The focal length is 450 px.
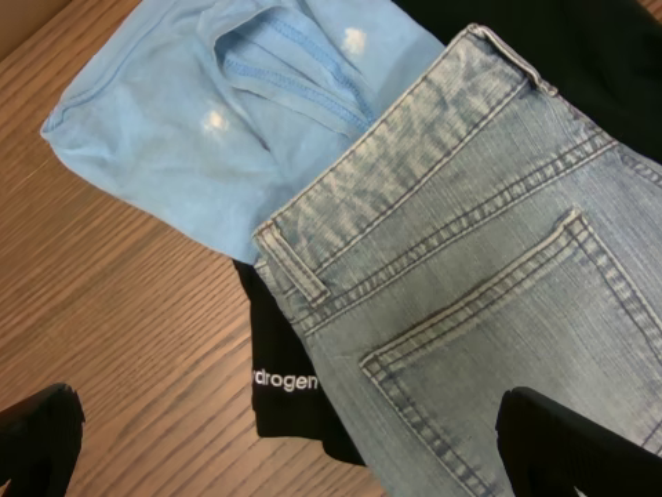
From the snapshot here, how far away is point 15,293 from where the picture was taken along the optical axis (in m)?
0.280

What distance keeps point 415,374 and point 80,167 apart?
0.782ft

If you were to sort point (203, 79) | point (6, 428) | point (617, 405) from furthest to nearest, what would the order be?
1. point (203, 79)
2. point (617, 405)
3. point (6, 428)

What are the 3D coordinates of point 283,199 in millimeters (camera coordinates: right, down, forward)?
(-27, -28, 253)

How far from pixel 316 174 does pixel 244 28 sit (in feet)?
0.312

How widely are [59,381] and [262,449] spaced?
0.139m

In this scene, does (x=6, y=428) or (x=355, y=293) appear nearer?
(x=6, y=428)

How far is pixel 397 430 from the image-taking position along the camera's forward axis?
0.791 feet

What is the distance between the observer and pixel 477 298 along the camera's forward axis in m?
0.234

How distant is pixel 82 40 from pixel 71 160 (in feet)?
0.296

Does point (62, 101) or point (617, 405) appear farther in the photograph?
point (62, 101)

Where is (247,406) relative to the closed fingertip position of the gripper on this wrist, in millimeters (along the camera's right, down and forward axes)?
(-43, 63, 179)

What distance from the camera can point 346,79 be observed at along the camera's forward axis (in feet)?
0.830

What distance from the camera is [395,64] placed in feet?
0.804

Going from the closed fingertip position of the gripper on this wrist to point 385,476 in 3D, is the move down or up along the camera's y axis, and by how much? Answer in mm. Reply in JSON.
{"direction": "down", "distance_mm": 88}

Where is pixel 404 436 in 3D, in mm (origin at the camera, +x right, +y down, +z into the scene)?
(38, 99, 241)

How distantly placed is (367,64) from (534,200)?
0.366ft

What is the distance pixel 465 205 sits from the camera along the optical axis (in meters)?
0.233

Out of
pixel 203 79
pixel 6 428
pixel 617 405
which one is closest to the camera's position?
pixel 6 428

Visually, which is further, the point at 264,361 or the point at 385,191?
the point at 264,361

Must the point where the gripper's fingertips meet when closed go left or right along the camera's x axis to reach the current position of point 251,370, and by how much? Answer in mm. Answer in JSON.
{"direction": "left", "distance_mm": 39}

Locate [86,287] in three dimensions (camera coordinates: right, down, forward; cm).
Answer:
(-16.1, 2.6, 28.0)

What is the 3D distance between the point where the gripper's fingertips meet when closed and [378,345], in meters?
0.151

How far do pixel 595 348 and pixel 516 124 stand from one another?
116 millimetres

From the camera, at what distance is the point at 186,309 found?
0.278 m

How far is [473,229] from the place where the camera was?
233mm

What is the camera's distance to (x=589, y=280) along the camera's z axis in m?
0.229
